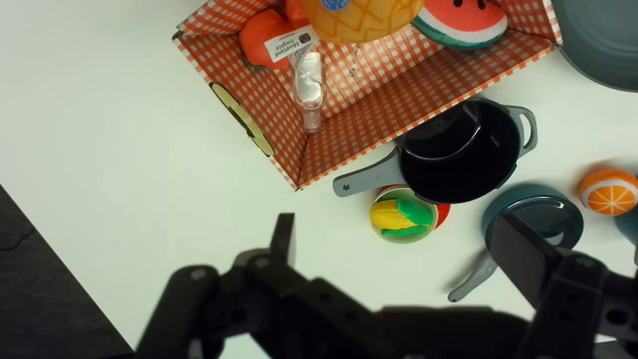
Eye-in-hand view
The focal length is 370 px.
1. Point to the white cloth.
There isn't a white cloth in this view.
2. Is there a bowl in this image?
Yes
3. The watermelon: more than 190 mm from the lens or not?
Yes
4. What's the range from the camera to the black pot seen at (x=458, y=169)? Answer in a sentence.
Looking through the camera, the black pot seen at (x=458, y=169) is about 419 mm away.
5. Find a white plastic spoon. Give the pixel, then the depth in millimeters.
This photo doesn't show any white plastic spoon.
